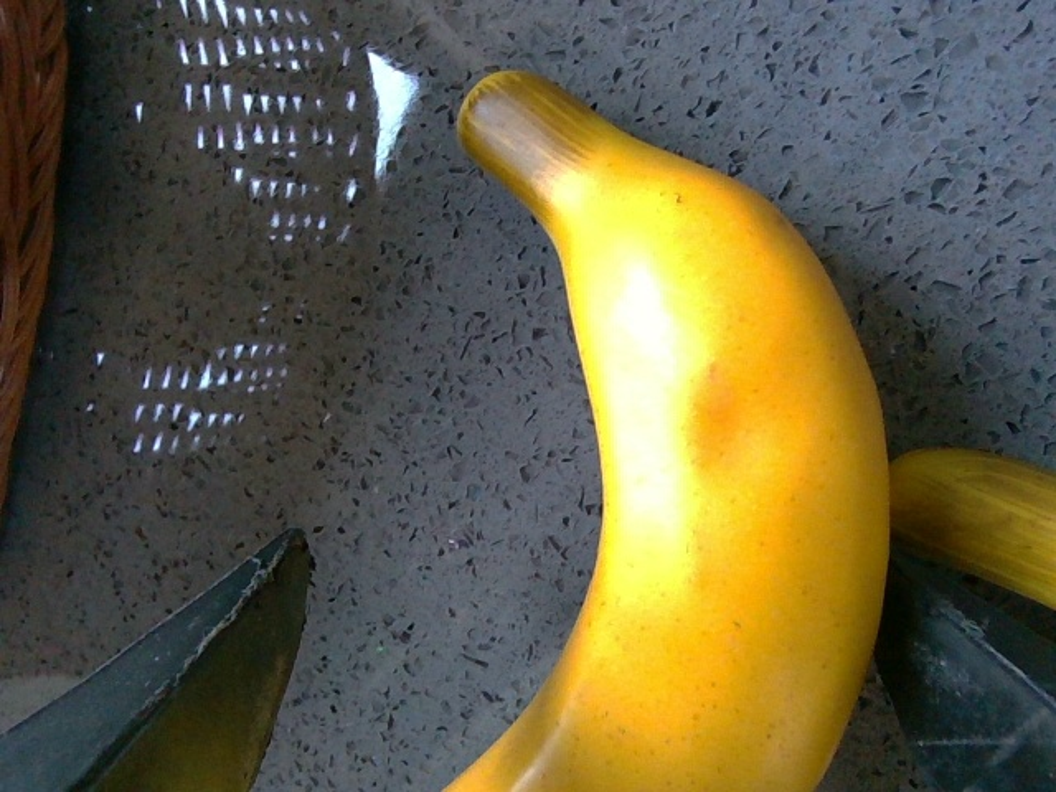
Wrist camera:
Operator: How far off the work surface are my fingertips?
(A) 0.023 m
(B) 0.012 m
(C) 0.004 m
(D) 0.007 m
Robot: (A) 0.023 m
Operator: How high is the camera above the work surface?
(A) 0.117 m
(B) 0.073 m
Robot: (A) 0.117 m
